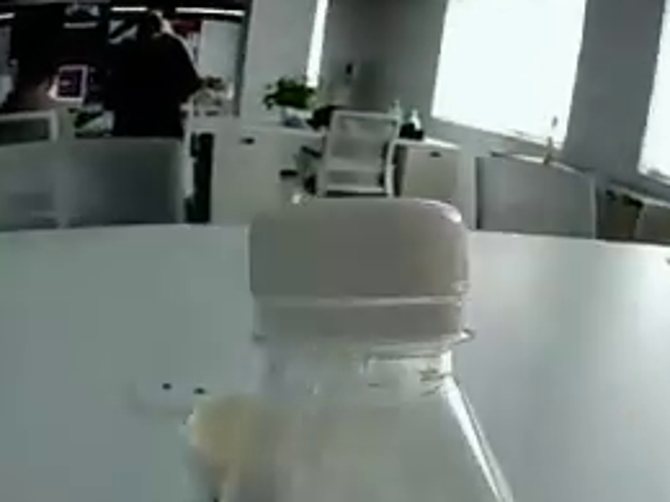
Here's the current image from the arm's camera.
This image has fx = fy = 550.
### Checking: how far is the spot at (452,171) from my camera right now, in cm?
347.6

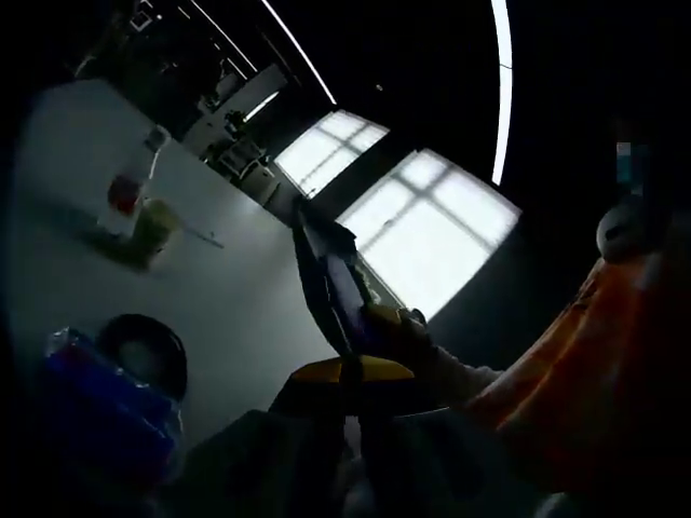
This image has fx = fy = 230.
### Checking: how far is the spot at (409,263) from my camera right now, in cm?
248.6

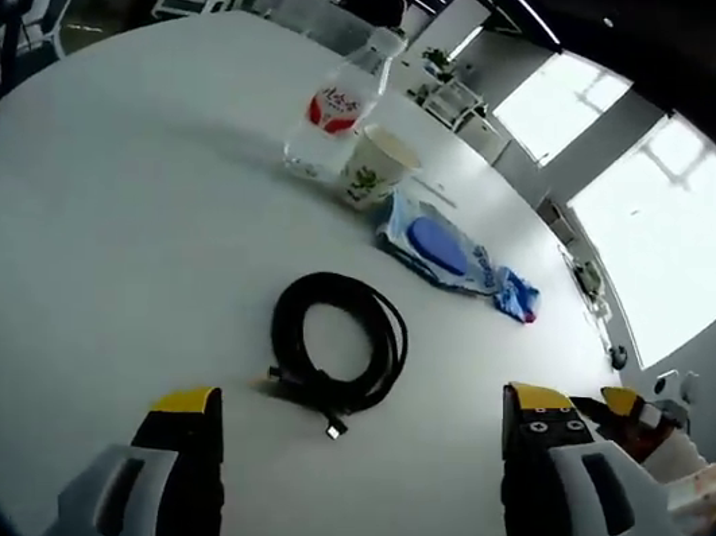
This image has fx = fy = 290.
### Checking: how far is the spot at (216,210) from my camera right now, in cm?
21.0

